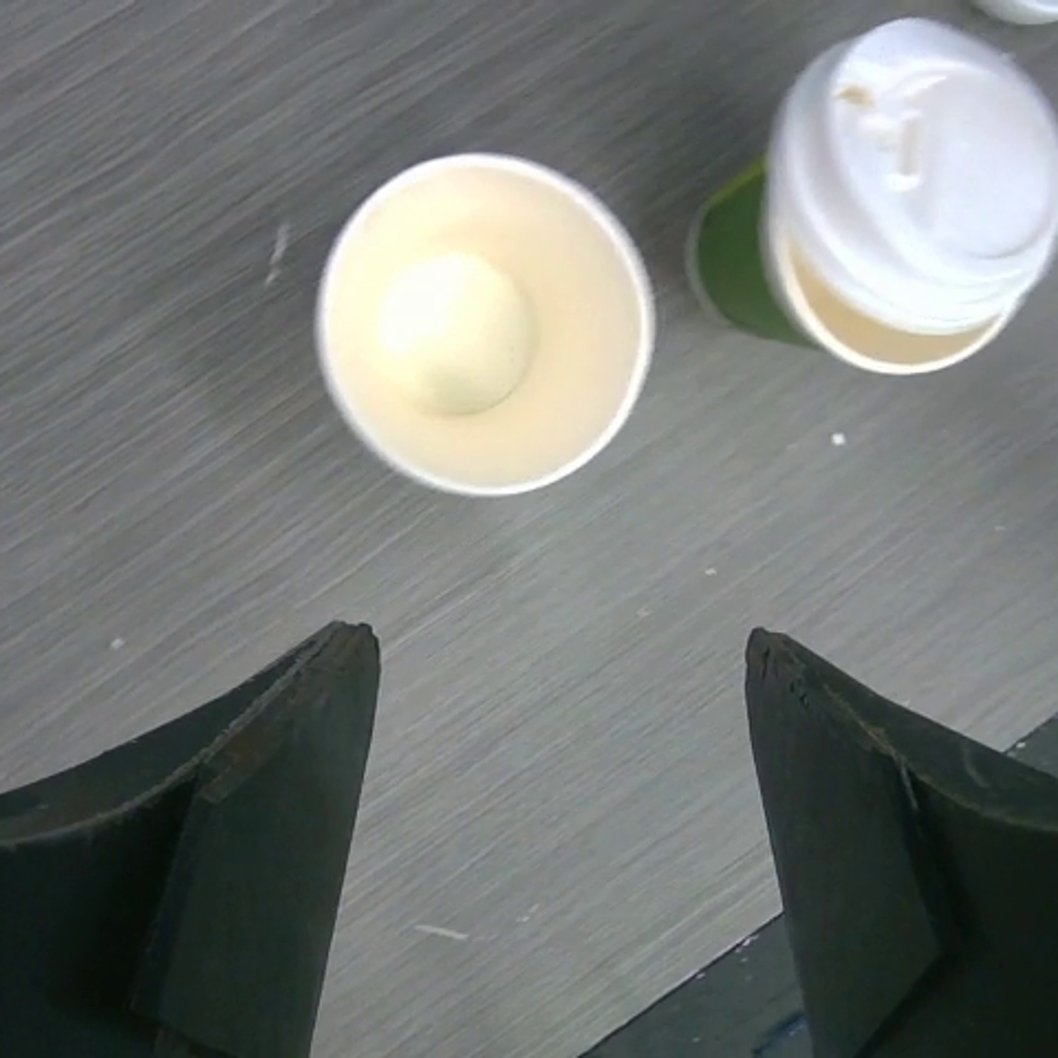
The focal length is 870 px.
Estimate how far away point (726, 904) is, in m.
0.417
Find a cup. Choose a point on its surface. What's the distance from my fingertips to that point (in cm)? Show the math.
Where the fingertips would meet: at (557, 639), depth ~ 14.9 cm
Cup: at (483, 307), depth ~ 32.8 cm
Forward = object depth - fingertip depth = 32.8 - 14.9 = 17.9 cm
Right of the fingertips ~ -3.2 cm
Down from the fingertips ~ -10.4 cm
Total distance = sqrt(forward**2 + right**2 + down**2) = sqrt(17.9**2 + (-3.2)**2 + (-10.4)**2) = 20.9 cm
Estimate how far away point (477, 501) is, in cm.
34.9
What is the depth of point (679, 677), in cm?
38.6
